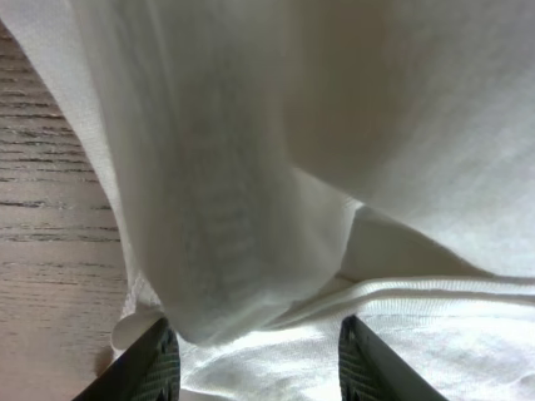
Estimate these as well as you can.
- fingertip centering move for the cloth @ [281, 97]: Right: 0.00 m, up: 0.05 m
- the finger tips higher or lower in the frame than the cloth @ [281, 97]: Lower
